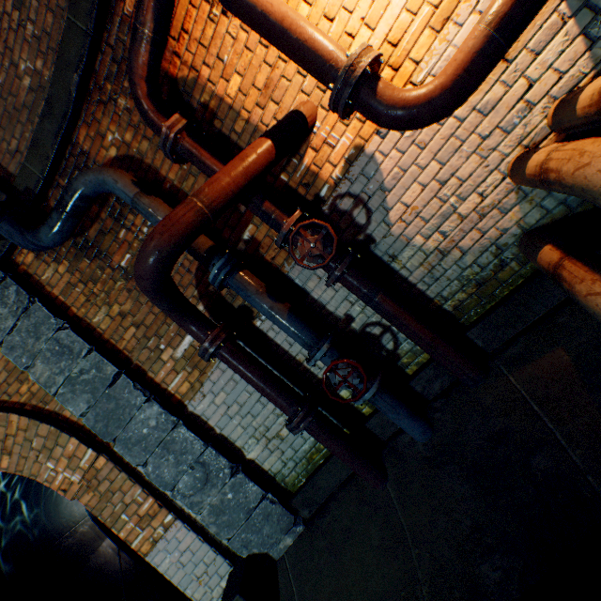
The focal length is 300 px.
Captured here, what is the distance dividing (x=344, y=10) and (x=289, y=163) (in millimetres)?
999

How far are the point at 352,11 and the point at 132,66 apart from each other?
1611 millimetres

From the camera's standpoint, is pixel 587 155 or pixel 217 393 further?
pixel 217 393

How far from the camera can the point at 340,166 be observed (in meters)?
2.36

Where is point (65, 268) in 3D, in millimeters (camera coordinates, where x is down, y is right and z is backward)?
(-348, -2529, -3230)

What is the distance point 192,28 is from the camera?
2354mm

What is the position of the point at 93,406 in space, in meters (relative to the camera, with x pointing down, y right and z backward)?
(1.08, -2.11, -3.06)

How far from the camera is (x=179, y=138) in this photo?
231 centimetres

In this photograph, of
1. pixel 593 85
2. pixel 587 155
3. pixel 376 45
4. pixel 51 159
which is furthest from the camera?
pixel 51 159

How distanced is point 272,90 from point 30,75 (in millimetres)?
2538

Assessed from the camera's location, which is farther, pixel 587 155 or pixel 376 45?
pixel 376 45

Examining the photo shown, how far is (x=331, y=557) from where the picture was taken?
103 inches

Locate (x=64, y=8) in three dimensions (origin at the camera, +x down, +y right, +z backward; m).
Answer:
(-2.56, -2.07, -2.64)

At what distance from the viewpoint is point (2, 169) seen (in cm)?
318

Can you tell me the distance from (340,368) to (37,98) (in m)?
3.89

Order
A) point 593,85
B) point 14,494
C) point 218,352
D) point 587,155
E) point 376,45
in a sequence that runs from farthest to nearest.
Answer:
1. point 14,494
2. point 218,352
3. point 376,45
4. point 593,85
5. point 587,155

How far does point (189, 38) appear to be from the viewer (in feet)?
7.84

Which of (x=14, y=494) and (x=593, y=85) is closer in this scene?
(x=593, y=85)

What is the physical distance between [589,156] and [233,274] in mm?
2170

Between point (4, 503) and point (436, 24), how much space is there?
10554 millimetres

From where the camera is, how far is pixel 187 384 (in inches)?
125

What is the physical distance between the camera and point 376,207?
2.38 meters

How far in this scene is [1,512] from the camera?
6434 mm
